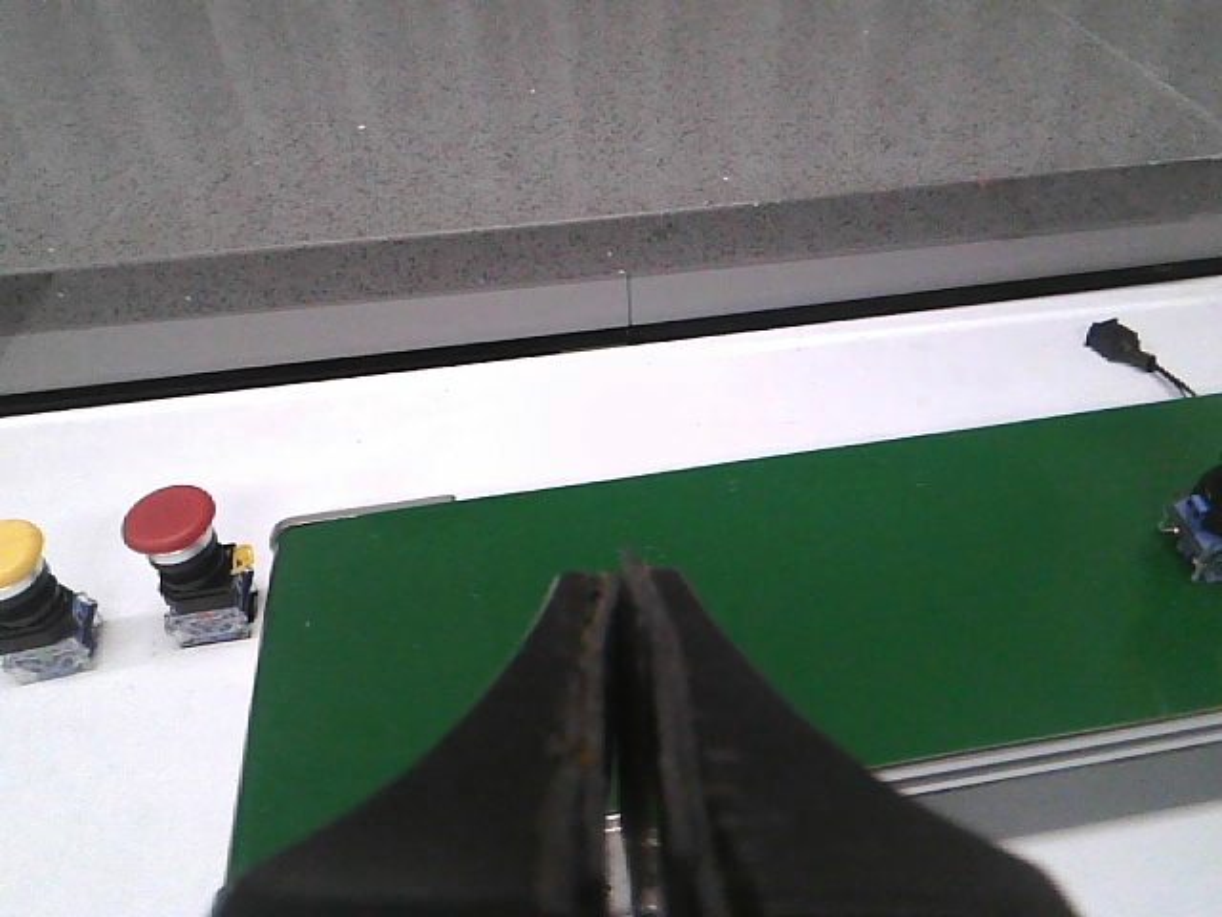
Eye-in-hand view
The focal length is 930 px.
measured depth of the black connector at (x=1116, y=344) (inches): 22.2
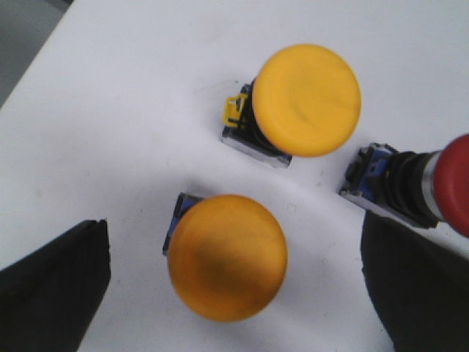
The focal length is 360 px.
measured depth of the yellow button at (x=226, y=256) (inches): 4.4
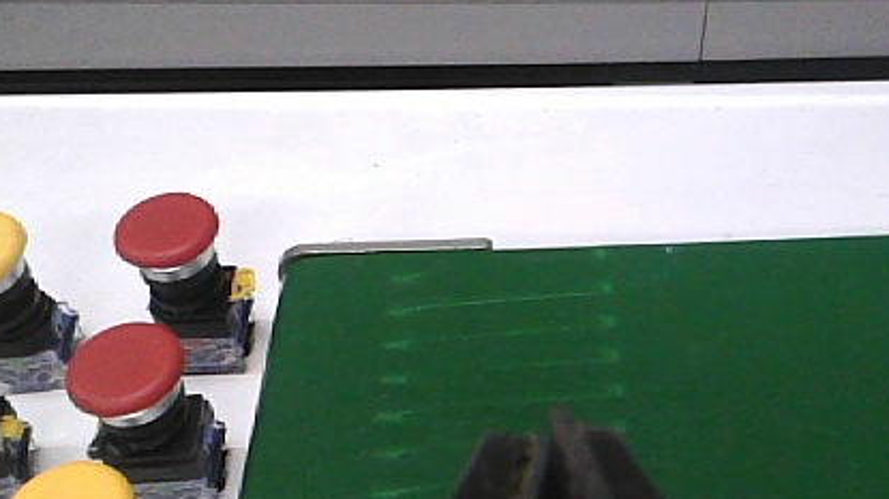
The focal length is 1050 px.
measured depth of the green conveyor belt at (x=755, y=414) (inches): 13.3
